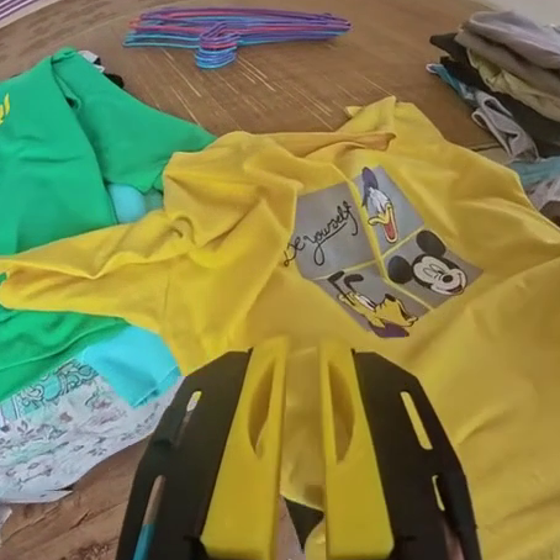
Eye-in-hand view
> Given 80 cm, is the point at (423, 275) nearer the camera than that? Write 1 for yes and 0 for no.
1
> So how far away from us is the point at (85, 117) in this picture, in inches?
18.3 in.
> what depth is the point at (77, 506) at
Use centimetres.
72.0 cm.
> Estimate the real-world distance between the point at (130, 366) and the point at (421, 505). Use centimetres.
30.4 cm.
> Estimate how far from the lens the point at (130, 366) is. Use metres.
0.307 m.
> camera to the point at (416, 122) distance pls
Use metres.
0.500 m.
